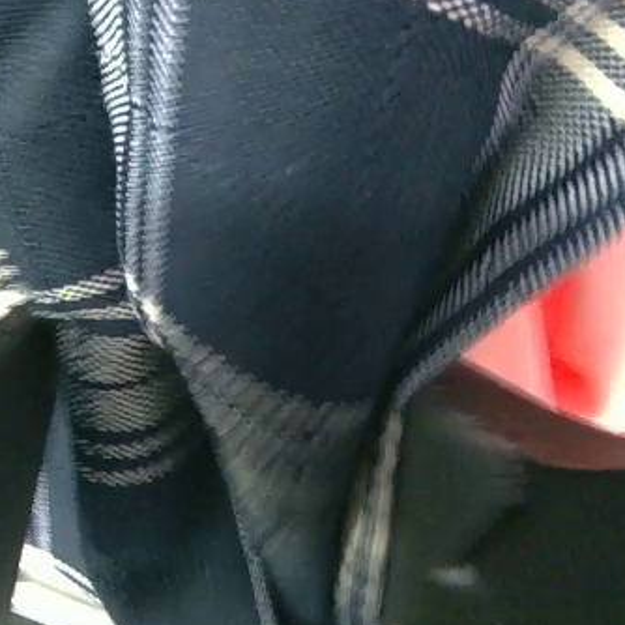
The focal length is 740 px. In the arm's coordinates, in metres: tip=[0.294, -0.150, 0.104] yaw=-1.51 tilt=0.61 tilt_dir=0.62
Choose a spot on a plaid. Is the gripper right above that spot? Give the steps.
Plaid: at (255, 64)
Where the gripper would land: (198, 301)
Error right in the picture ~ 0.027 m
Error up in the picture ~ 0.057 m
Picture right, in the arm's axes = (cos(yaw), sin(yaw)) = (cos(-1.51), sin(-1.51)) = (0.061, -0.998)
Picture up, in the arm's axes = (-sin(yaw), cos(yaw)) = (0.998, 0.061)
Move = error right * picture right + error up * picture up = 0.027 * (0.061, -0.998) + 0.057 * (0.998, 0.061) = (0.059, -0.023) m
Target = tip + move = (0.294, -0.150) + (0.059, -0.023) = (0.353, -0.173) m
Distance to move = sqrt(0.059**2 + (-0.023)**2) = 0.063 m
Lined up (within 0.02 m)? 0.063 >= 0.02, so no
